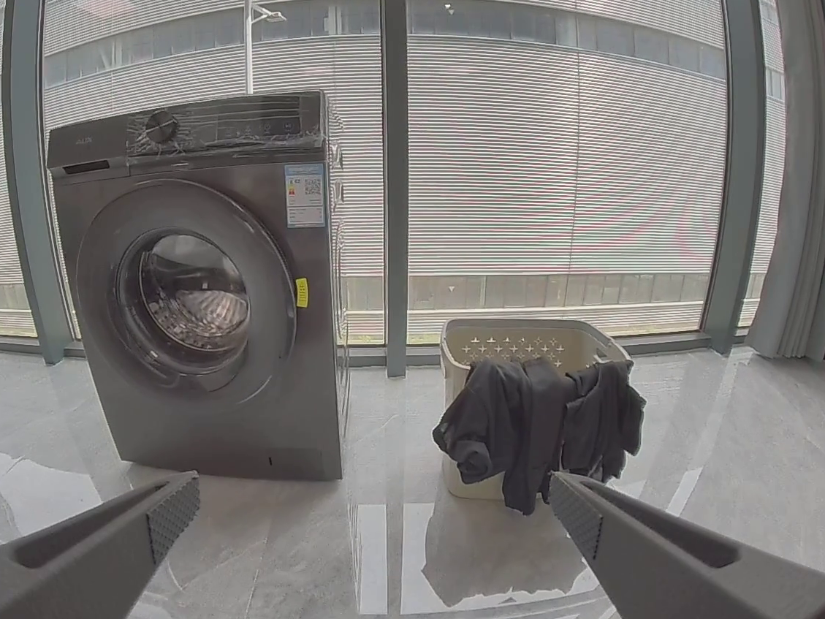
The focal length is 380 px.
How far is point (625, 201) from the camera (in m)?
1.28
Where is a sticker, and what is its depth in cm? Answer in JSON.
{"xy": [302, 179], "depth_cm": 63.3}
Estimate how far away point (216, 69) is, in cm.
116.8
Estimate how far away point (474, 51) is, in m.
1.14
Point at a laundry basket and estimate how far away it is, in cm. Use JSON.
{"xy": [565, 343], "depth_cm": 87.0}
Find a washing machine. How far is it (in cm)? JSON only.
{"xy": [196, 214], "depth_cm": 65.2}
